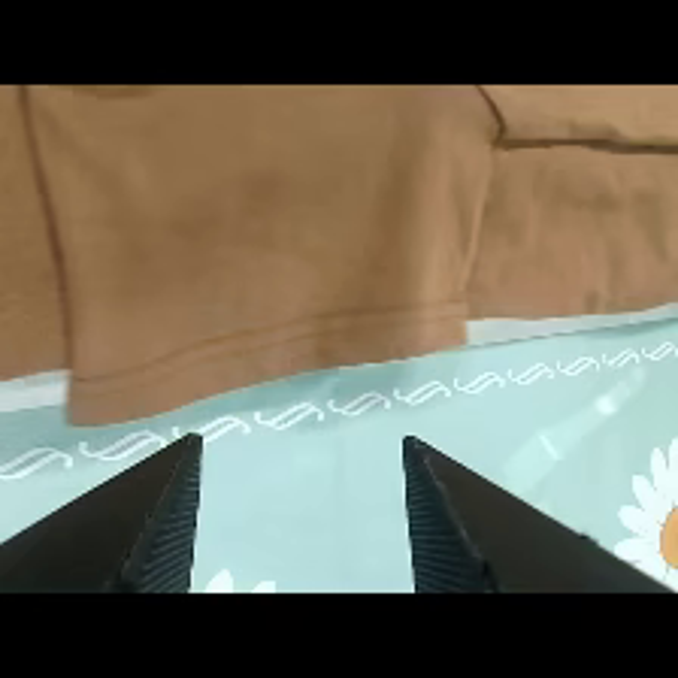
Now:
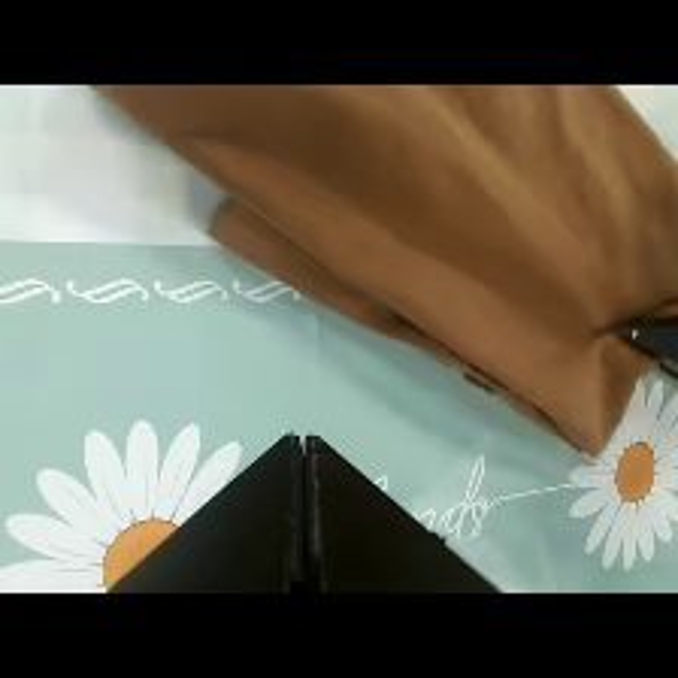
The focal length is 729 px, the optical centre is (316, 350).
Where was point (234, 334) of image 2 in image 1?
[261, 469]
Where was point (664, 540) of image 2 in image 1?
out of view
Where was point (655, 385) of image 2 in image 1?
out of view
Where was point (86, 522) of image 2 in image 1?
out of view
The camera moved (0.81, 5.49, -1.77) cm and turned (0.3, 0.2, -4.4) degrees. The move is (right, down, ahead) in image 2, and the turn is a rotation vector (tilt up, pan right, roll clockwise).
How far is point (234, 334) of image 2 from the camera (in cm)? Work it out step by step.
Match in image 1: (261, 469)
Lens distortion: small
With the camera's turn undone = (261, 469) rotated by (-0.3, -0.2, 4.4) degrees = (249, 468)
Disparity in y = 468 − 334 = 134 px
Pixels from centre = 468 − 350 = 118 px
Depth = (focal length × move down − pixels from centre × move ahead) ÷ disparity = (729 × 5.49 − 118 × (-1.77)) ÷ 134 = (4002.21 − (-208.86)) ÷ 134 = 4211.07 ÷ 134 = 31.4 cm
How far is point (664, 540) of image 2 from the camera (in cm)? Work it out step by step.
Match in image 1: out of view, so can't triangulate
Estimated depth ≈ 47.2 cm
